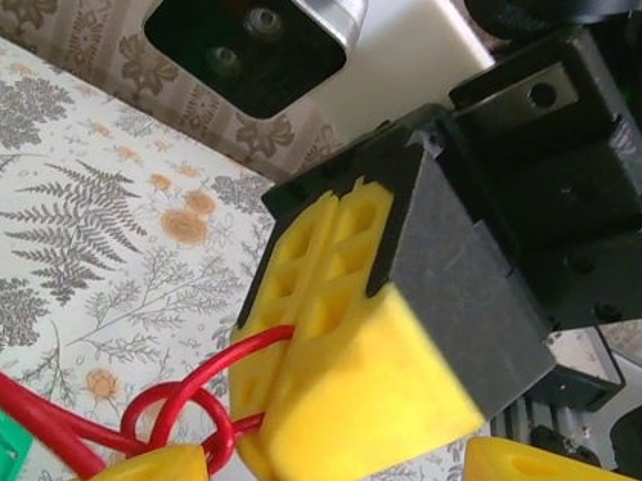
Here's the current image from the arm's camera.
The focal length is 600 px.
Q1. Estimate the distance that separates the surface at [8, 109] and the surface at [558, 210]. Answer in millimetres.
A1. 498 mm

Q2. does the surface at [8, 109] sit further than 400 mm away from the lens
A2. Yes

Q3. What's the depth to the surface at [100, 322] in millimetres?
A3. 394 mm

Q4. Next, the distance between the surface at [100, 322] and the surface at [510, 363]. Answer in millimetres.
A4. 330 mm

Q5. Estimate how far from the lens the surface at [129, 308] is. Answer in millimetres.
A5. 414 mm

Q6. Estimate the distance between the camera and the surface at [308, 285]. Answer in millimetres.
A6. 127 mm

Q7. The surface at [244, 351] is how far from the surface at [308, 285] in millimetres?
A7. 22 mm

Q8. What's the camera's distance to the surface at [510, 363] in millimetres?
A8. 122 mm

